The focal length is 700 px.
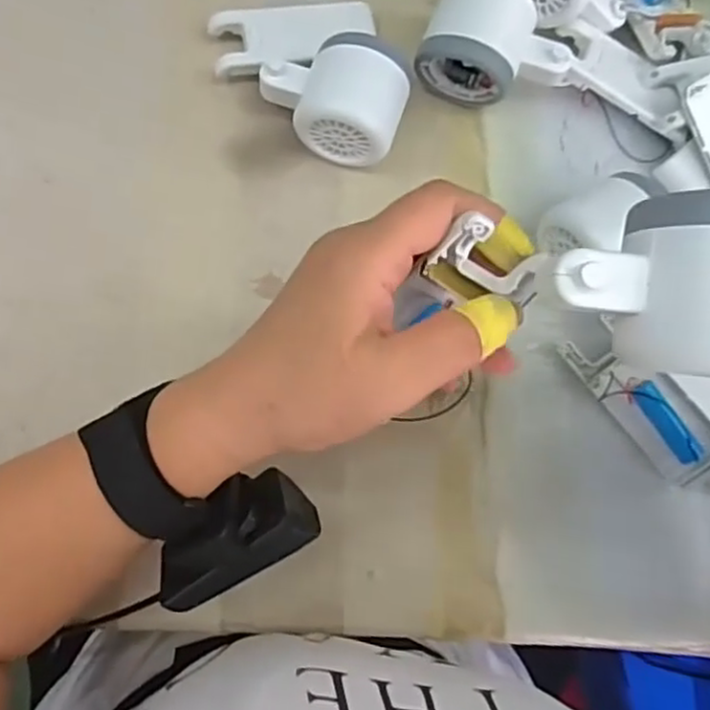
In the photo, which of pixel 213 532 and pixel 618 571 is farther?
pixel 618 571

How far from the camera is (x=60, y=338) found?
0.382 metres

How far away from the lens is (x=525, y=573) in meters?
0.411

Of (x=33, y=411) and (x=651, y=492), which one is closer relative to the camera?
(x=33, y=411)

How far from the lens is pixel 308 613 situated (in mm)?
393

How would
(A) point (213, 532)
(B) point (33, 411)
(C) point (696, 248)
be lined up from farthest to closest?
(B) point (33, 411), (A) point (213, 532), (C) point (696, 248)

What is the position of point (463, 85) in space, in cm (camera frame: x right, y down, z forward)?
(6.5, -16.4, 42.8)

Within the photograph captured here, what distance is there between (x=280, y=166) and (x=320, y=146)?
29mm

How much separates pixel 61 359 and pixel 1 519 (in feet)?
0.424

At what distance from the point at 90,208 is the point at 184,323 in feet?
0.295

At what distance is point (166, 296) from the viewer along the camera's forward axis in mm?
403

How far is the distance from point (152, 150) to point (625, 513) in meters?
0.351

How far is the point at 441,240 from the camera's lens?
0.245 metres

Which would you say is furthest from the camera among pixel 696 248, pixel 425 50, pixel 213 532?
pixel 425 50

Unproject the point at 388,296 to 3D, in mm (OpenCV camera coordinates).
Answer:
(11, -20, 238)

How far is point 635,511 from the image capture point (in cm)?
41.9

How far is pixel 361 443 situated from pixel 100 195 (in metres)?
0.214

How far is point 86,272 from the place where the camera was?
0.393 m

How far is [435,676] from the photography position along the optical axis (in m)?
0.286

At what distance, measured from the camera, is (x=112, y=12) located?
1.355 feet

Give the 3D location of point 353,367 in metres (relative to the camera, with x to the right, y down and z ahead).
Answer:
(-0.001, 0.004, 0.230)

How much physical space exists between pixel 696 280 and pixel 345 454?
0.226 meters
